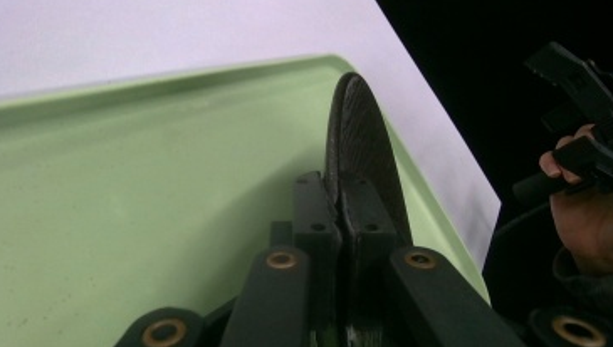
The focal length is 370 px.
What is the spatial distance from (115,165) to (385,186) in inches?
5.36

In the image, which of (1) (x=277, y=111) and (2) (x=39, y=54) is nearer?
(2) (x=39, y=54)

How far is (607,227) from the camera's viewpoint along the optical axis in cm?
34.0

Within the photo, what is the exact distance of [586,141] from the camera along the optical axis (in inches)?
9.33

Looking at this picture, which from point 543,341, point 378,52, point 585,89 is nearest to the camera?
point 543,341

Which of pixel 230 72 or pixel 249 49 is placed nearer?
pixel 230 72

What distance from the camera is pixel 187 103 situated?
190mm

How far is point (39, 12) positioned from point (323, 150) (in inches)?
7.02

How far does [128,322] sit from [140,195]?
51mm

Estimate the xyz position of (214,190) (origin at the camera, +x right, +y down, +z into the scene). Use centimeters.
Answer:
(-4.6, 0.8, 18.1)

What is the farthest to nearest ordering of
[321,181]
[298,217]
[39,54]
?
[39,54], [321,181], [298,217]

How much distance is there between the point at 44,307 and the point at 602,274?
1.490 ft

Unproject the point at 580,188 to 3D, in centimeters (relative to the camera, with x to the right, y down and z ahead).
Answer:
(25.3, 1.4, 34.4)

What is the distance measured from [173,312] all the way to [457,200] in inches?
16.24

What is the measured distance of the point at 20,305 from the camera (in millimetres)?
109

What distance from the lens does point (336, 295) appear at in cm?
8.4

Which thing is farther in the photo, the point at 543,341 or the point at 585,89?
the point at 585,89

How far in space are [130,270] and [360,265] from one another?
0.100m

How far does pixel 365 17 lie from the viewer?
0.458 metres

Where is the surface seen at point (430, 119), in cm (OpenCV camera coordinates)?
(15.9, -6.9, 47.4)

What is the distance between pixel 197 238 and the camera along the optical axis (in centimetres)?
16.3

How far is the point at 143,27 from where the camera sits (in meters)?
0.196

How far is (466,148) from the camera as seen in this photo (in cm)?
53.4
